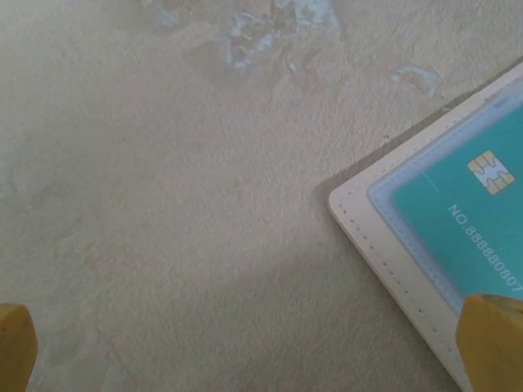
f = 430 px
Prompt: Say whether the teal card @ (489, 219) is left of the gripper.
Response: No

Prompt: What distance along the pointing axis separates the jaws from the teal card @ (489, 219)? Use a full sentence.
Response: The approach depth from the fingertips to the teal card @ (489, 219) is about 3.0 cm.

